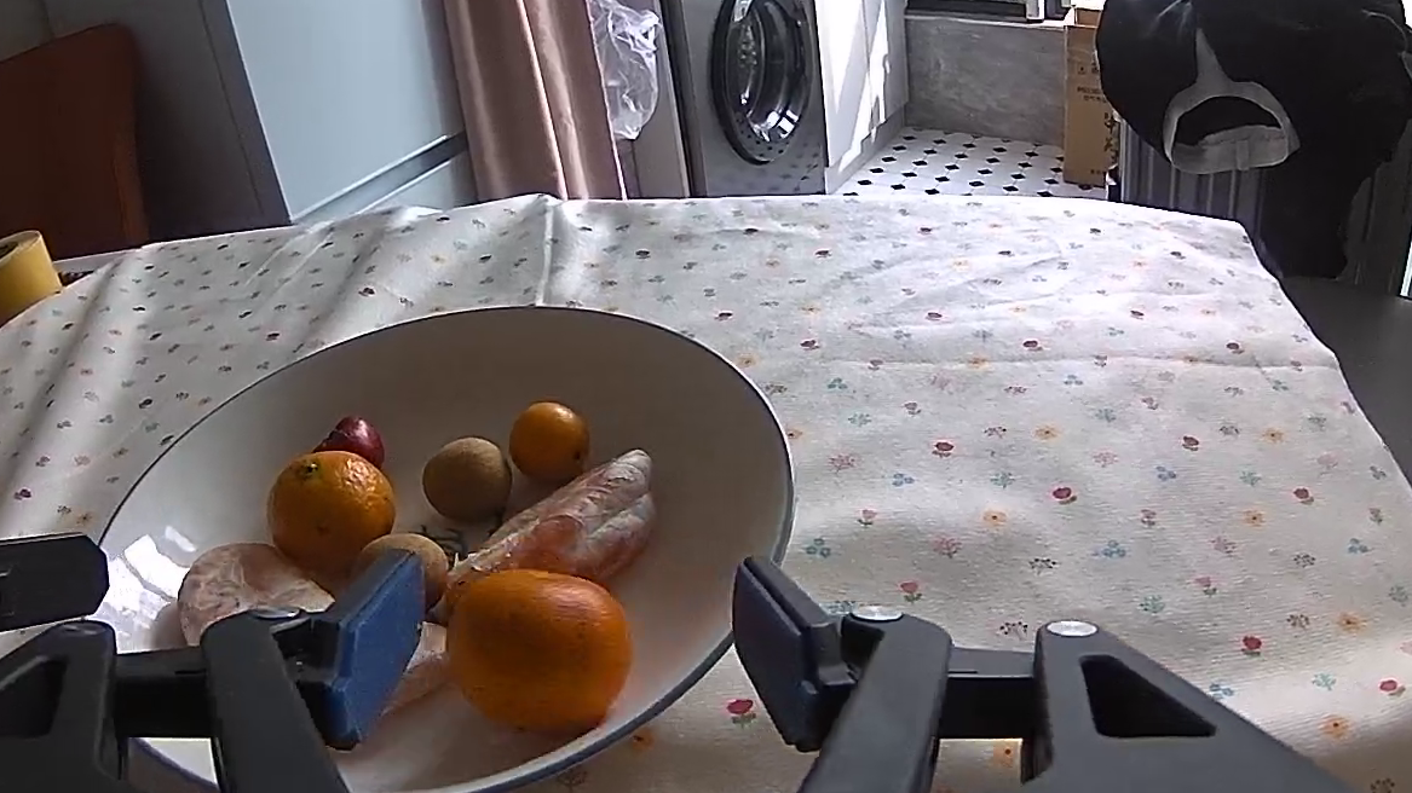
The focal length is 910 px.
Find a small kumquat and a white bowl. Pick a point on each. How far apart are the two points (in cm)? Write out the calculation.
Small kumquat: pixel (549, 441), depth ≈ 27.9 cm
White bowl: pixel (743, 405), depth ≈ 25.8 cm
Offset across the image ≈ 5.8 cm
Depth offset = 27.9 − 25.8 = 2.1 cm
Distance = √(offset across the image² + depth offset²) = √(5.8² + 2.1²) = 6.2 cm
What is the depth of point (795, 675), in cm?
9.7
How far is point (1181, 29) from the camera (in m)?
0.848
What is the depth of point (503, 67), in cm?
122.2
